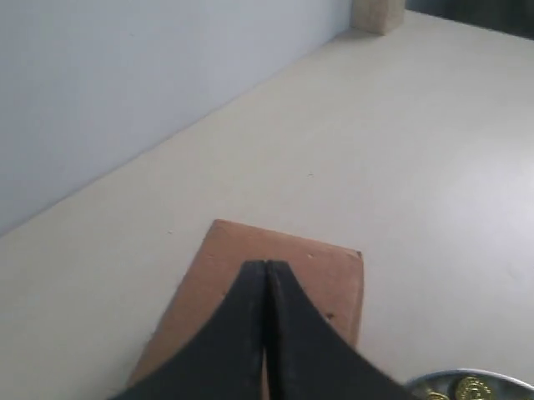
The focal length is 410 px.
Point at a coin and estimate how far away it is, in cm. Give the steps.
Location: (471, 387)
Endpoints: (456, 388), (489, 388)
Size in pixels = 489 - 456 = 33 px
Real size ≈ 2.6 cm
Depth = focal length × real size / size in pixels = 410 × 2.6 / 33 = 32.3 cm
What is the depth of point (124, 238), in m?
0.511
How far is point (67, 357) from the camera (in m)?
0.402
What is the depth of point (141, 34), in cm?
52.7
